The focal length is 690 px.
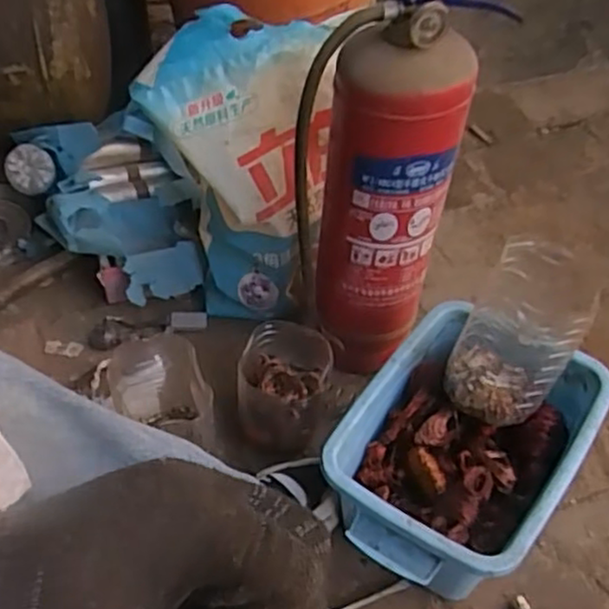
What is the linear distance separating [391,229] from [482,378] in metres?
0.171

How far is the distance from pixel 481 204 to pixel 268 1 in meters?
0.425

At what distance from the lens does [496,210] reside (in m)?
1.086

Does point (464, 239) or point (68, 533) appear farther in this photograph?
point (464, 239)

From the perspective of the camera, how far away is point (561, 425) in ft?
2.234

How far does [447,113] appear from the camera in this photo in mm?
634

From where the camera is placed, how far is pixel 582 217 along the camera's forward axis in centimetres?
107.0

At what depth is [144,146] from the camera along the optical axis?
103.3 cm

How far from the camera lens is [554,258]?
667mm

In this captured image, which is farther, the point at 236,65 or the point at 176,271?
the point at 176,271

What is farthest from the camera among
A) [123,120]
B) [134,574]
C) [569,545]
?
[123,120]

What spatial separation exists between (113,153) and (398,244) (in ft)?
1.656

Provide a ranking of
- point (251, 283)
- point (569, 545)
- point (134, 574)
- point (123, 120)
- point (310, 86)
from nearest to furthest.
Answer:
point (134, 574) → point (310, 86) → point (569, 545) → point (251, 283) → point (123, 120)

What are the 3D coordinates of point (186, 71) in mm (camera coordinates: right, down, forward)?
(-127, -246, 746)

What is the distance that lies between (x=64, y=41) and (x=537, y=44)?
87.6 cm

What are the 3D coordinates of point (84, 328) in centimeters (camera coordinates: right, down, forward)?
(-29.8, 3.2, 91.0)

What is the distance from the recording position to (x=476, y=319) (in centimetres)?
70.6

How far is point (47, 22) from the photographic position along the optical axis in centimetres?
85.9

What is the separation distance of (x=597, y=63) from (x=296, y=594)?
1.329 m

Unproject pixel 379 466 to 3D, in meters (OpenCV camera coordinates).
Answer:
(0.076, 0.168, 0.712)

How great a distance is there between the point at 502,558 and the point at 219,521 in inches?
17.57

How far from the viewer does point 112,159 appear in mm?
1021
